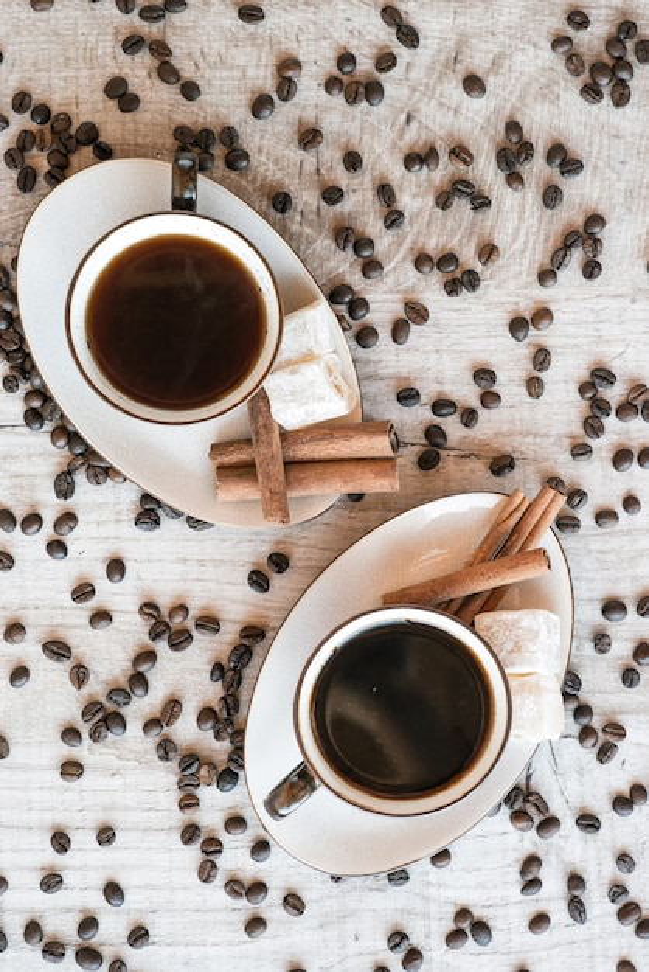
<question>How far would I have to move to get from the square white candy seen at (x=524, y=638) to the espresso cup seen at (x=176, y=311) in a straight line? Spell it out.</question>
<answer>One hundred eighty-eight millimetres</answer>
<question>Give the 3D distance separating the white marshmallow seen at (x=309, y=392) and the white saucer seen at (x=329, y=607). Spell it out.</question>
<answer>Ninety millimetres</answer>
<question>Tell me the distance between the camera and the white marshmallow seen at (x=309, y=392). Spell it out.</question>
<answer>Six hundred seventy-four millimetres</answer>
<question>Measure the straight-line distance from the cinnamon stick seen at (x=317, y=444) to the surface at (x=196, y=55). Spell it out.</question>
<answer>One hundred seventy-six millimetres</answer>
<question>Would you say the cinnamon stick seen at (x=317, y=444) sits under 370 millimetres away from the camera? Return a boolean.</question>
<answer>False</answer>
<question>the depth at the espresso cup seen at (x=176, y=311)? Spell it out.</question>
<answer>Six hundred sixty-seven millimetres</answer>
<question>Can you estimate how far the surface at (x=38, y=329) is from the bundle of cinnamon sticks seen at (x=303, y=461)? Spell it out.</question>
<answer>One hundred twenty millimetres</answer>
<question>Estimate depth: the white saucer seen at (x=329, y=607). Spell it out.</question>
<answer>Six hundred ninety-five millimetres</answer>
